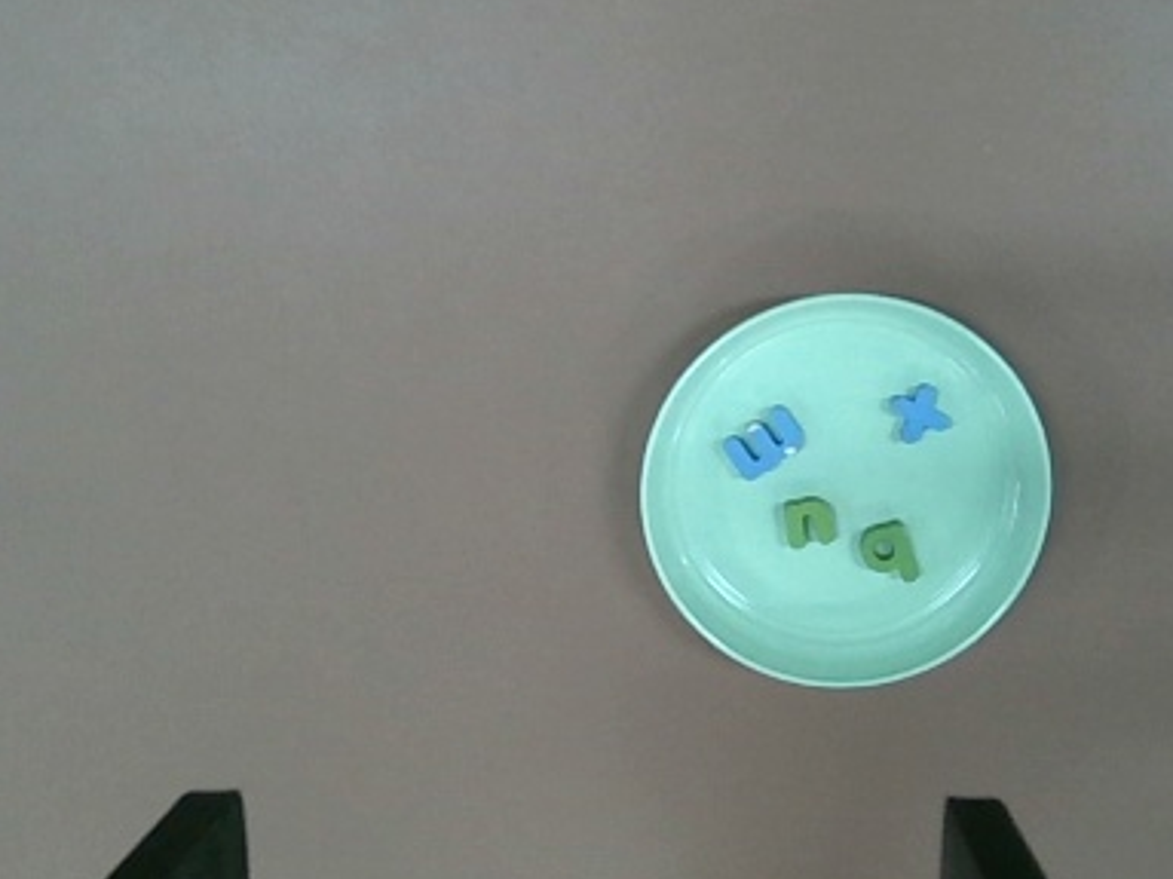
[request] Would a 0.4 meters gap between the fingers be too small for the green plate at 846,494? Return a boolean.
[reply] False
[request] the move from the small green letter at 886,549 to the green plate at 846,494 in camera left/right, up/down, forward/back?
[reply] 0.020 meters to the left, then 0.028 meters up, then 0.000 meters back.
